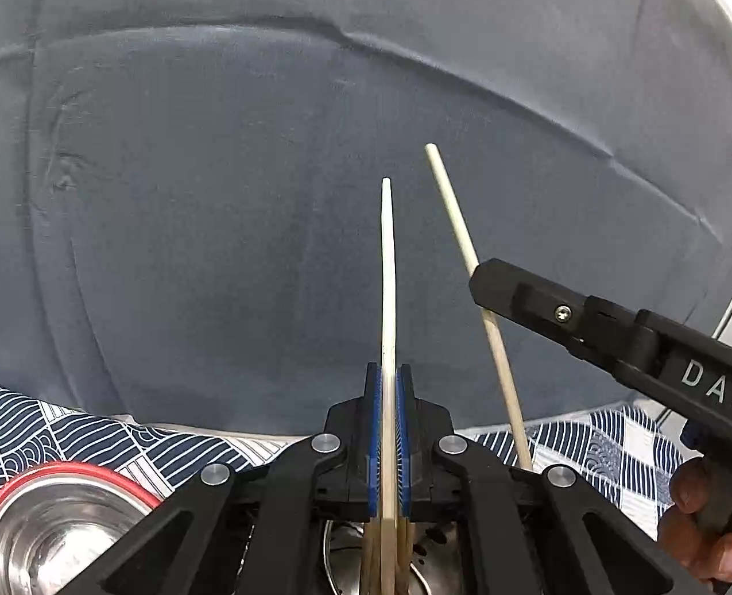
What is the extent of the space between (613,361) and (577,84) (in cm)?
20.0

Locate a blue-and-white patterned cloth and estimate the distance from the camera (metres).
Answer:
[116,441], 0.241 metres

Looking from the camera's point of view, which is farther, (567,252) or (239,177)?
(567,252)

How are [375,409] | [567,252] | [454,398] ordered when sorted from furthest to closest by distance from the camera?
[454,398] → [567,252] → [375,409]

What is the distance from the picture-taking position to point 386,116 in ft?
0.56

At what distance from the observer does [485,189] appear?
206 mm

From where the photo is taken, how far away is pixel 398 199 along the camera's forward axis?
0.20 meters

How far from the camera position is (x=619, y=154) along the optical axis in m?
0.21

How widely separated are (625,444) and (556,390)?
19.4 cm

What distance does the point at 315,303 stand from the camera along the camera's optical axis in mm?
231

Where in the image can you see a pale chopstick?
(388, 269)

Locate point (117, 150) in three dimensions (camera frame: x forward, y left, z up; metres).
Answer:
(0.149, 0.140, 0.080)

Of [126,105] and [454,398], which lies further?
[454,398]

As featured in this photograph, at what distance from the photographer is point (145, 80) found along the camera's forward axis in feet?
0.43

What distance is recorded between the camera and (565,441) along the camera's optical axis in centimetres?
37.9

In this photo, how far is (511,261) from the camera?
0.794ft

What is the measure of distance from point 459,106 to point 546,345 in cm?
24.0

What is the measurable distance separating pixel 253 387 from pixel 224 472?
0.21m

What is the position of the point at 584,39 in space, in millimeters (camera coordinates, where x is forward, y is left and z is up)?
(153, -142, 170)
